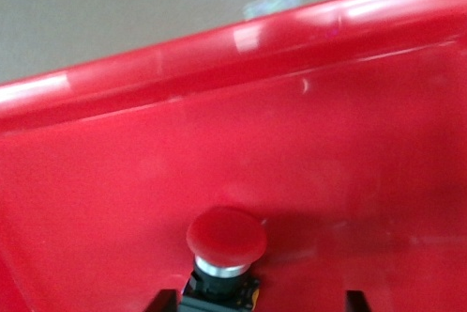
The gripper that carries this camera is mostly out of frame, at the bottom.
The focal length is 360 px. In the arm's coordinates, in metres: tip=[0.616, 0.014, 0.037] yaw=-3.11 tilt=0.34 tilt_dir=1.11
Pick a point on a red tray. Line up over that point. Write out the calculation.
Red tray: at (421, 172)
Going straight down, the gripper lands at: (276, 255)
Error right in the image ≈ 0.071 m
Error up in the image ≈ 0.052 m
Image right, in the arm's axes = (cos(yaw), sin(yaw)) = (cos(-3.11), sin(-3.11)) = (-1.000, -0.032)
Image up, in the arm's axes = (-sin(yaw), cos(yaw)) = (0.032, -1.000)
Move = error right · image right + error up · image up = 0.071 · (-1.000, -0.032) + 0.052 · (0.032, -1.000) = (-0.069, -0.054) m
New position = tip + move = (0.616, 0.014) + (-0.069, -0.054) = (0.547, -0.040) m
Distance to move = √((-0.069)² + (-0.054)²) = 0.088 m
Lined up before the move (within 0.02 m)? 0.088 ≥ 0.02, so no
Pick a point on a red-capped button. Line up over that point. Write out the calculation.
Red-capped button: at (220, 280)
Going straight down, the gripper lands at: (276, 255)
Error right in the image ≈ -0.020 m
Error up in the image ≈ 0.008 m (measured parallel to the ground, though from here the point appears below the landing spot)
Image right, in the arm's axes = (cos(yaw), sin(yaw)) = (cos(-3.11), sin(-3.11)) = (-1.000, -0.032)
Image up, in the arm's axes = (-sin(yaw), cos(yaw)) = (0.032, -1.000)
Move = error right · image right + error up · image up = -0.020 · (-1.000, -0.032) + 0.008 · (0.032, -1.000) = (0.020, -0.007) m
New position = tip + move = (0.616, 0.014) + (0.020, -0.007) = (0.636, 0.007) m
Distance to move = √(0.020² + (-0.007)²) = 0.021 m
Lined up before the move (within 0.02 m)? 0.021 ≥ 0.02, so no
